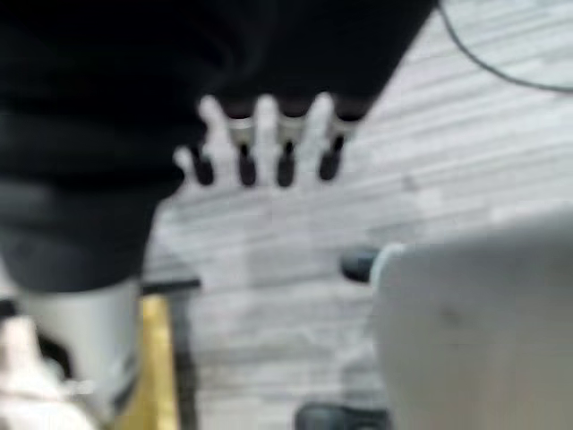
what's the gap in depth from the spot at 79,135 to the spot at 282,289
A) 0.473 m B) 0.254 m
A
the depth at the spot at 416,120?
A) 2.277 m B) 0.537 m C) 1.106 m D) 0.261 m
B
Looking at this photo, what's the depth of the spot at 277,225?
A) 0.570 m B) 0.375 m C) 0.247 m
A
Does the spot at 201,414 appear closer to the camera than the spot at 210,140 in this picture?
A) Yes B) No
A
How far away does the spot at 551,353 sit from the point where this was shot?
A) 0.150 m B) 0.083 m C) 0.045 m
B
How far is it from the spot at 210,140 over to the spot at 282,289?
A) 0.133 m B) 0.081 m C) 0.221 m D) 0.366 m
D
